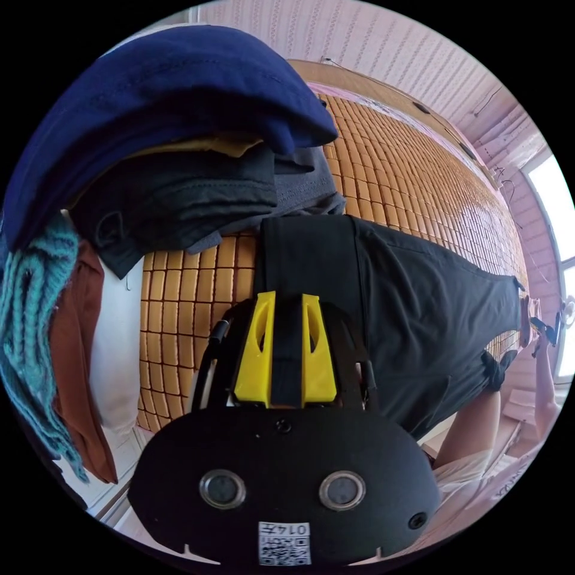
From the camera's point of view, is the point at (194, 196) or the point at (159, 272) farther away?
point at (159, 272)
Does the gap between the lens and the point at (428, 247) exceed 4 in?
yes
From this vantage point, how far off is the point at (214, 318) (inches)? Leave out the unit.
7.3
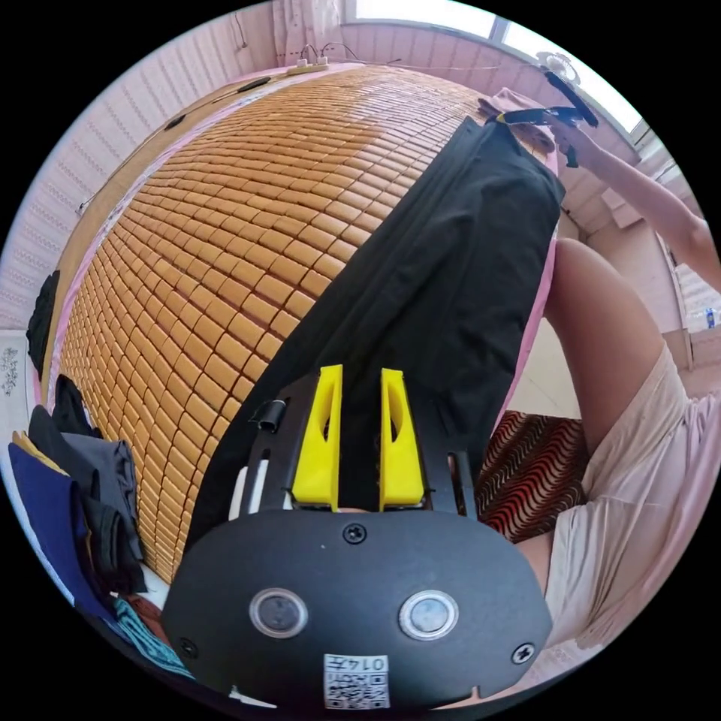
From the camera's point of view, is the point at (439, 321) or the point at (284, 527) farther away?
point at (439, 321)
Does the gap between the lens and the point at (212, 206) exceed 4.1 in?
yes
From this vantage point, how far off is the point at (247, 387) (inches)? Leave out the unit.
7.4
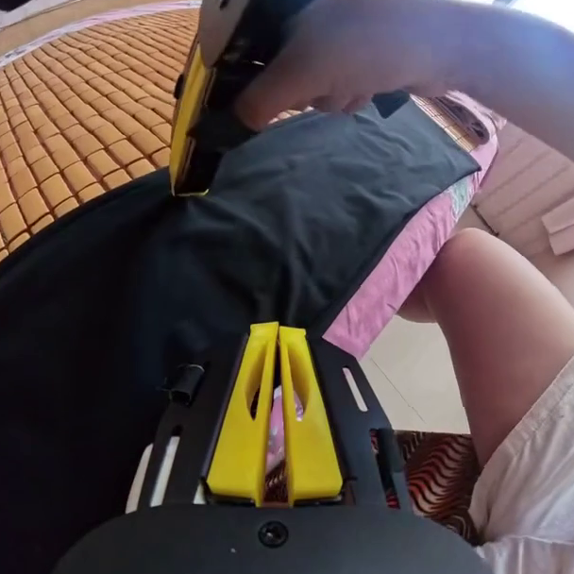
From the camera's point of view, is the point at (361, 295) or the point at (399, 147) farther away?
point at (399, 147)
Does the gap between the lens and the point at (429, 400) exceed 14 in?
yes
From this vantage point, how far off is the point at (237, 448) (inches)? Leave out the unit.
2.5
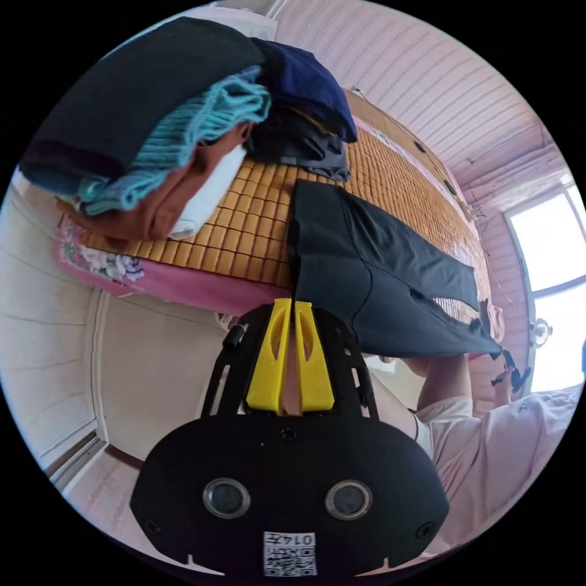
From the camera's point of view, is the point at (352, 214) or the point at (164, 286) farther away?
point at (352, 214)
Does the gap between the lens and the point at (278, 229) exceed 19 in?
no
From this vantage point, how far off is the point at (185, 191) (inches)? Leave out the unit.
5.2
